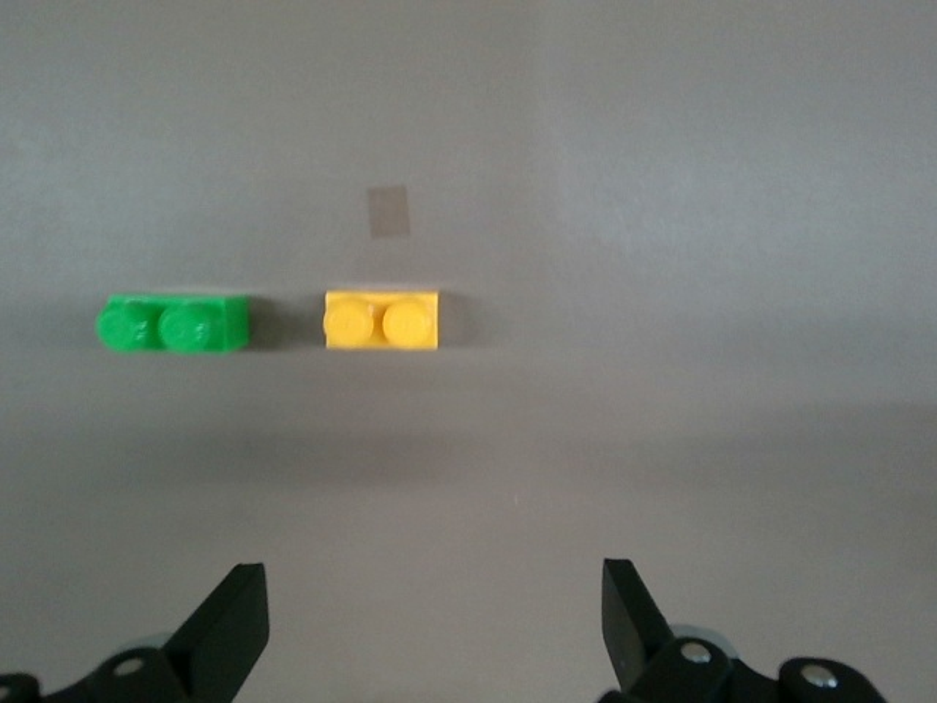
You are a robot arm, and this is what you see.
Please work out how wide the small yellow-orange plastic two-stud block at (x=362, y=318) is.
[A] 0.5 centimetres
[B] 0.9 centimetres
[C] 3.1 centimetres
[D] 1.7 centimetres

[C]

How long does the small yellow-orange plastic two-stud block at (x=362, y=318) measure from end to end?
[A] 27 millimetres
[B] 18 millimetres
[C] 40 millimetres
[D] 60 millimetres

[D]

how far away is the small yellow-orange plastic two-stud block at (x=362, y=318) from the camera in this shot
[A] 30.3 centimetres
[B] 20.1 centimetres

[A]

